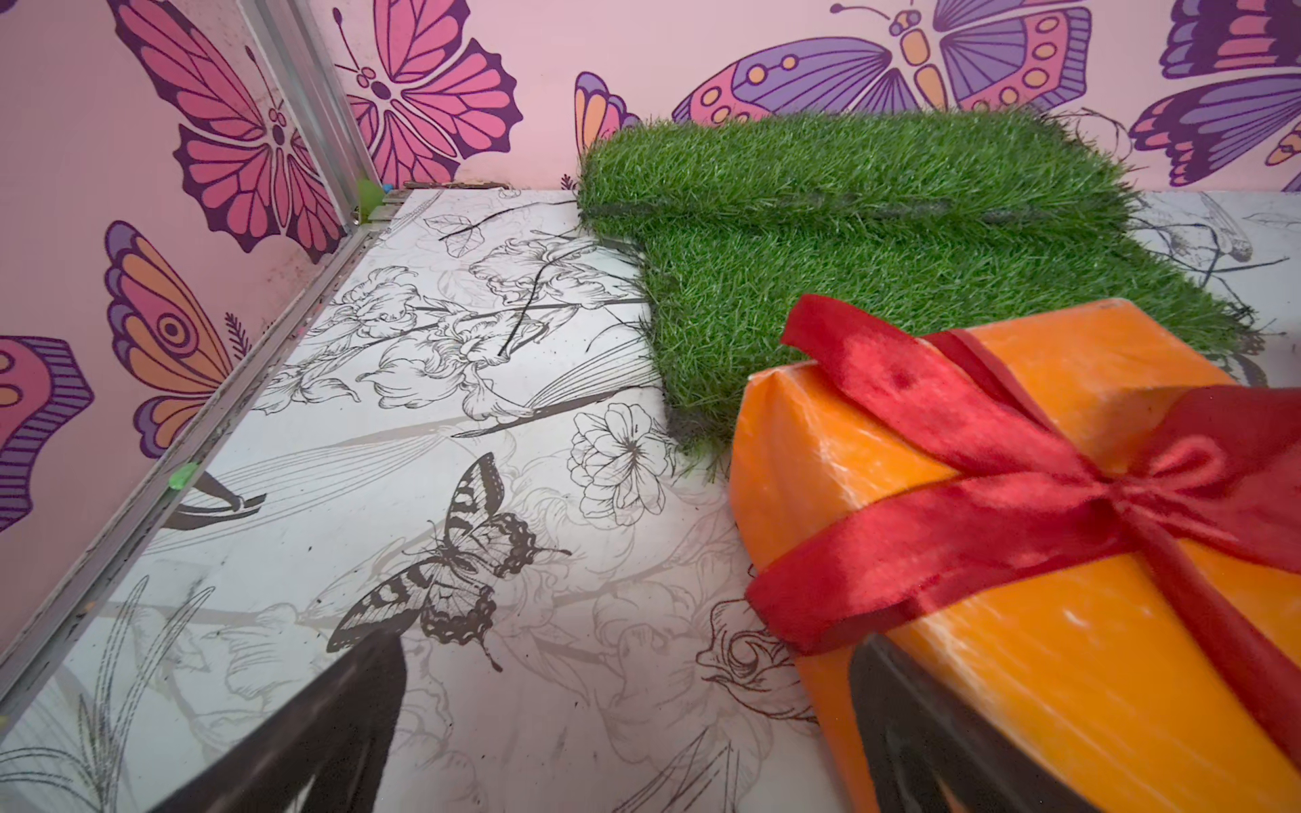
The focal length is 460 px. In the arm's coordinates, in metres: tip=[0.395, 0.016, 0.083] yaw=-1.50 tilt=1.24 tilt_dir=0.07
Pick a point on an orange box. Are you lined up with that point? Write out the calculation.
Orange box: at (1068, 653)
Where the gripper would land if lowered straight down: (635, 730)
Offset right in the image ≈ 0.087 m
Offset up in the image ≈ -0.001 m
Image right, in the arm's axes = (cos(yaw), sin(yaw)) = (cos(-1.50), sin(-1.50)) = (0.071, -0.997)
Image up, in the arm's axes = (-sin(yaw), cos(yaw)) = (0.997, 0.071)
Move = offset right · image right + offset up · image up = 0.087 · (0.071, -0.997) + (-0.001) · (0.997, 0.071) = (0.005, -0.087) m
Goal = tip + move = (0.395, 0.016) + (0.005, -0.087) = (0.400, -0.071) m
Length of the move = √(0.005² + (-0.087)²) = 0.087 m
Lined up (within 0.02 m)? 0.087 ≥ 0.02, so no
